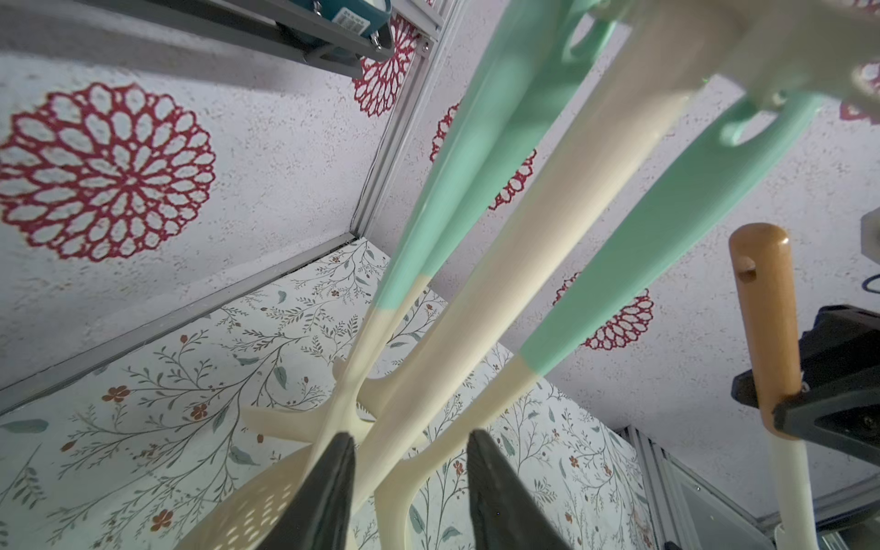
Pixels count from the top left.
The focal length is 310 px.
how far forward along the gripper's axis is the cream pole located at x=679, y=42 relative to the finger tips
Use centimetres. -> That'd be 0.7 centimeters.
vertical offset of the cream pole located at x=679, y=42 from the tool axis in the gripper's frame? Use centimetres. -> Shift 9.8 centimeters up.
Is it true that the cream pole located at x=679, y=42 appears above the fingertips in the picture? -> Yes.
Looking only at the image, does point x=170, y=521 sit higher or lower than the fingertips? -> In the image, point x=170, y=521 appears lower than the fingertips.
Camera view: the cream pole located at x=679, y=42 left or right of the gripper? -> Looks like right.
